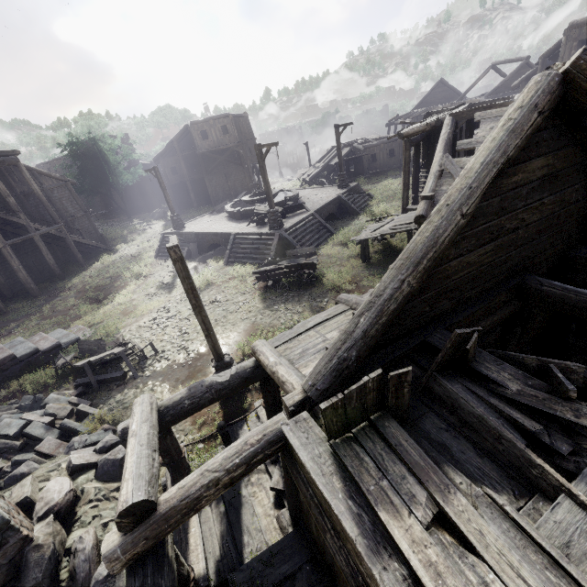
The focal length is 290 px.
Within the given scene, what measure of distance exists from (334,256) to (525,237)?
11706 mm

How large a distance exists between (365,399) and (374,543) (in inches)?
47.1

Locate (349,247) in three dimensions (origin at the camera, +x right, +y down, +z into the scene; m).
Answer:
(3.23, -2.66, 16.83)

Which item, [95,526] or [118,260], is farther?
[118,260]

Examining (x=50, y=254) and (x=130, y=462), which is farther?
(x=50, y=254)

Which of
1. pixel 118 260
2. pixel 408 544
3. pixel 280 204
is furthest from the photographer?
pixel 118 260

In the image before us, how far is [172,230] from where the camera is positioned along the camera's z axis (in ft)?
78.4

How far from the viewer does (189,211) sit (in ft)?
127

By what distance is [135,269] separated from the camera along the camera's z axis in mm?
20594

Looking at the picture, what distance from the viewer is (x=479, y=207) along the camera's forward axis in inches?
167

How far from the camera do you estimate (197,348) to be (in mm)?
11508

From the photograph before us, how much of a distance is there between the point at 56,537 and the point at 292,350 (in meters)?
5.61

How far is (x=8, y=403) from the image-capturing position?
10.6 meters

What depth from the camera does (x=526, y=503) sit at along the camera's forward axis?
2664mm

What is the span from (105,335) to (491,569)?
15.5 m

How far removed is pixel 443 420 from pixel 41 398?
12155 millimetres

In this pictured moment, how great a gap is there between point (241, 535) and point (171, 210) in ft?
73.6

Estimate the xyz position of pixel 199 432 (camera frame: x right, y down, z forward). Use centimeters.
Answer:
(-249, 368, 778)

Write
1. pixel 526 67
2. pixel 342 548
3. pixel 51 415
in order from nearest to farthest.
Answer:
pixel 342 548 < pixel 51 415 < pixel 526 67

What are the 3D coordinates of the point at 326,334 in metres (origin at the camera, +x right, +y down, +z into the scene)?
(0.63, 0.79, 5.70)

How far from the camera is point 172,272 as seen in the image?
19.6 metres

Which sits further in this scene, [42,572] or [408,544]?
[42,572]

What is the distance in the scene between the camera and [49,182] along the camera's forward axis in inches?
1009
